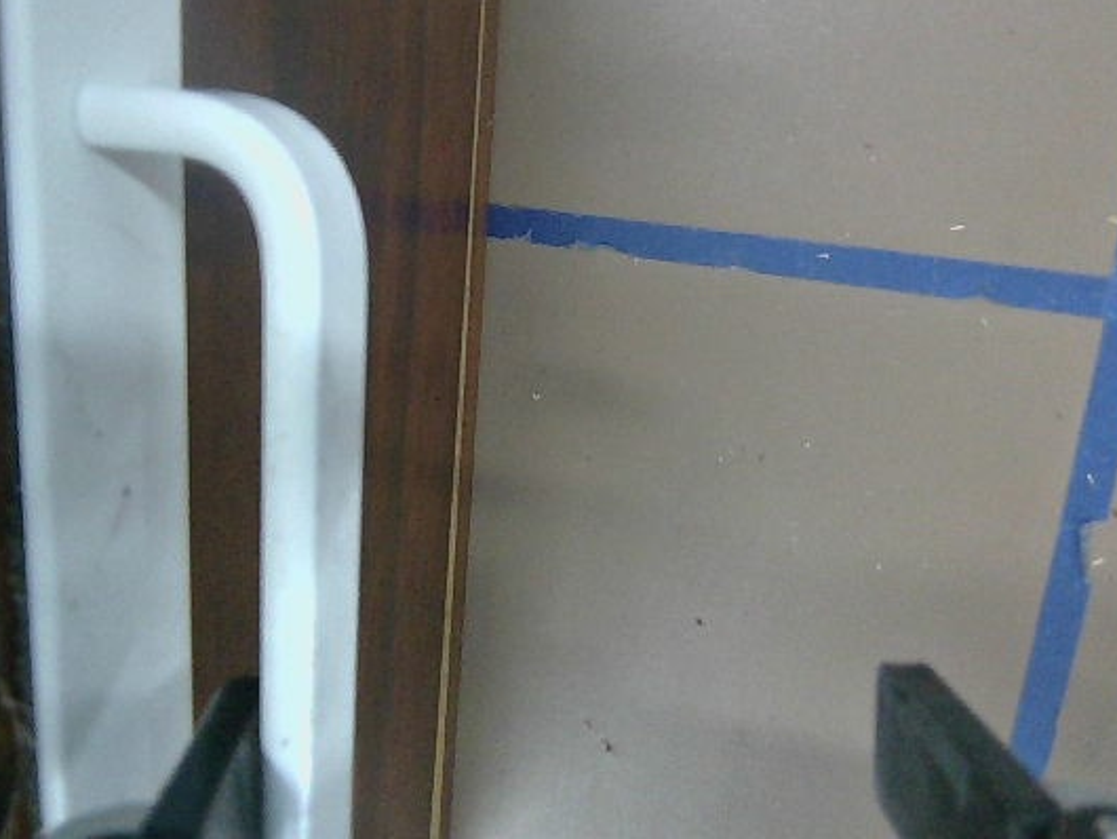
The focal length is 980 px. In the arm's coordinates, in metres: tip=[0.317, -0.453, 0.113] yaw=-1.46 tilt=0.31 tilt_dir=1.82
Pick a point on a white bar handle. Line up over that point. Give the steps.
White bar handle: at (317, 460)
Spot straight below the gripper: (676, 485)
Offset right in the picture ≈ -0.016 m
Offset up in the picture ≈ 0.051 m
Picture right, in the arm's axes = (cos(yaw), sin(yaw)) = (cos(-1.46), sin(-1.46)) = (0.111, -0.994)
Picture up, in the arm's axes = (-sin(yaw), cos(yaw)) = (0.994, 0.111)
Move = offset right * picture right + offset up * picture up = -0.016 * (0.111, -0.994) + 0.051 * (0.994, 0.111) = (0.049, 0.022) m
Goal = tip + move = (0.317, -0.453) + (0.049, 0.022) = (0.366, -0.431) m
Length of the move = sqrt(0.049^2 + 0.022^2) = 0.054 m
Lined up to begin with (within 0.02 m)? 0.054 >= 0.02, so no
